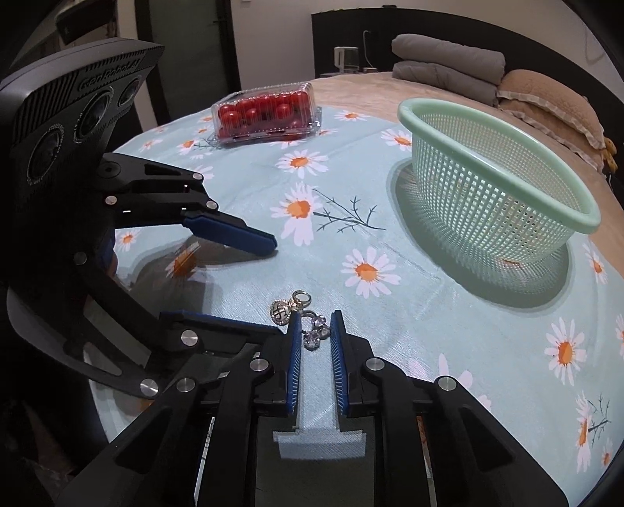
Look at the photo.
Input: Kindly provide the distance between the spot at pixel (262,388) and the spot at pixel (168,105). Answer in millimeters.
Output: 1810
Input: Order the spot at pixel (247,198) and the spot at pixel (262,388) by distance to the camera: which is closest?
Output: spot at pixel (262,388)
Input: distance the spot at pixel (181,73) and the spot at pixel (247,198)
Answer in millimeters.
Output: 1700
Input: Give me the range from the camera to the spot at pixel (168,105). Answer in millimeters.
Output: 1160
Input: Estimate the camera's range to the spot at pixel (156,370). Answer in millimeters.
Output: 72
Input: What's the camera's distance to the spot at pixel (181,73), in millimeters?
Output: 1076
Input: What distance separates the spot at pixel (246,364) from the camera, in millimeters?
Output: 78
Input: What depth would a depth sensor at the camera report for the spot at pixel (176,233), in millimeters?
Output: 181
